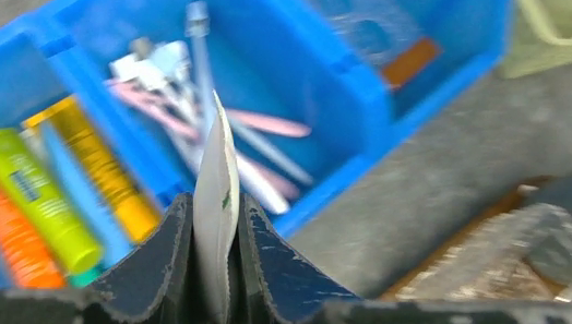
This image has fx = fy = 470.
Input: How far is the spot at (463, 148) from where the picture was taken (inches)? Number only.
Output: 18.2
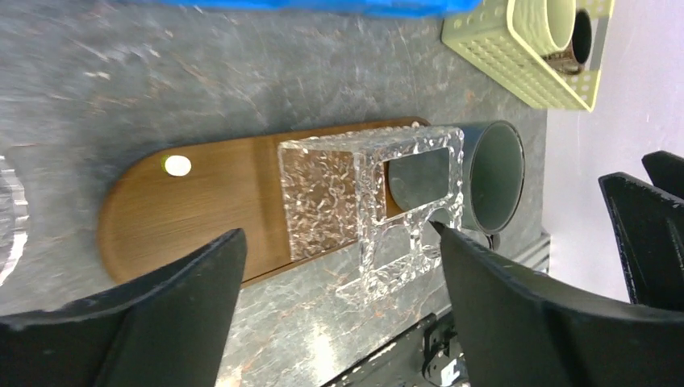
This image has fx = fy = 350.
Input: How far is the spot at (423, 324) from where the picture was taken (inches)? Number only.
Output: 17.2
